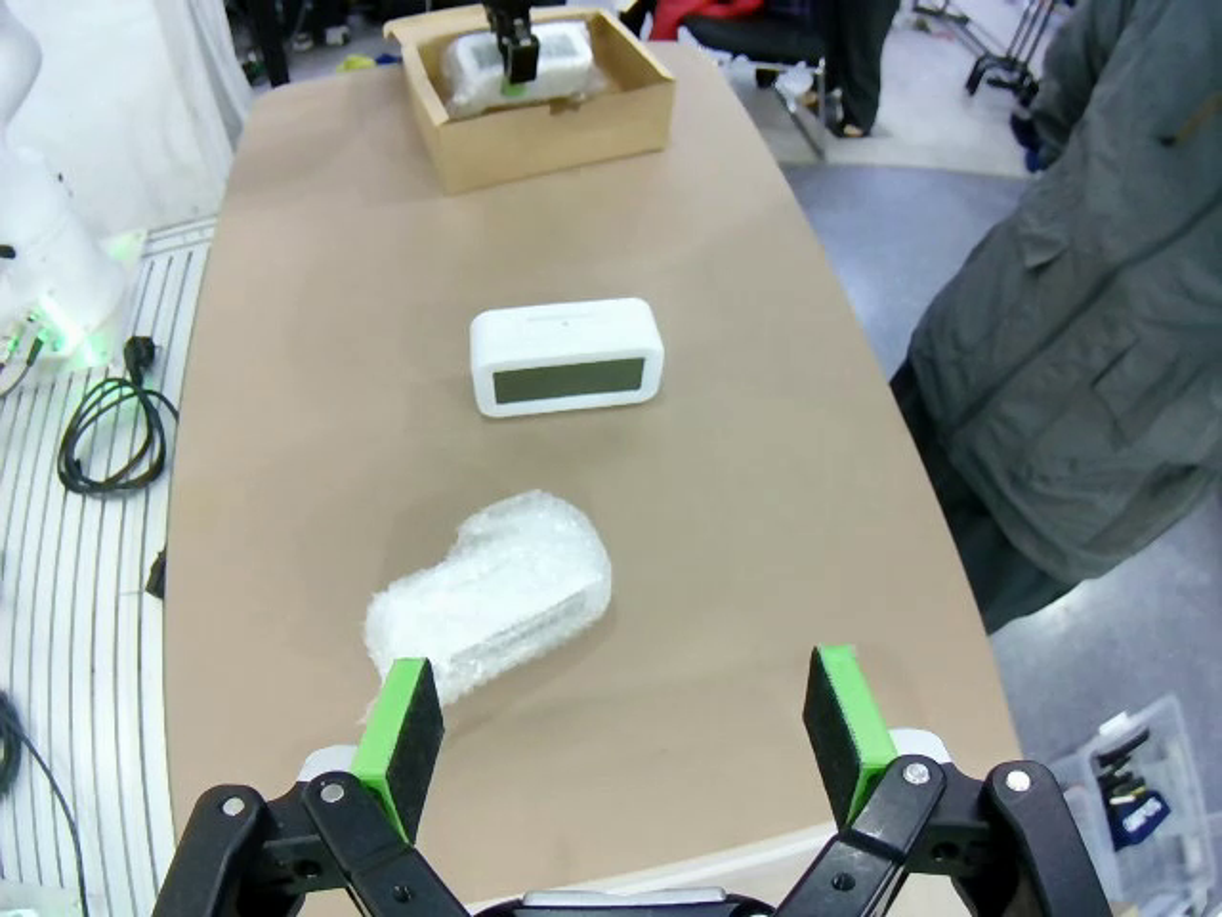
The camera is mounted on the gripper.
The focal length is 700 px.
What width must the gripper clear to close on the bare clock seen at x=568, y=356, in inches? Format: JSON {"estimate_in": 3.1}
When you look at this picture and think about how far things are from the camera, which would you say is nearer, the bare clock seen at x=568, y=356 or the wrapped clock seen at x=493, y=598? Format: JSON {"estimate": "wrapped clock"}
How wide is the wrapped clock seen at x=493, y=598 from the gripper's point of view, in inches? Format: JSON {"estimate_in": 3.1}
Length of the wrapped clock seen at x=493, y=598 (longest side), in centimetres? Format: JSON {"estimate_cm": 15.0}
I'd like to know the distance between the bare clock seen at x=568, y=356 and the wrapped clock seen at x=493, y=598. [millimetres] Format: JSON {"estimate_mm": 179}
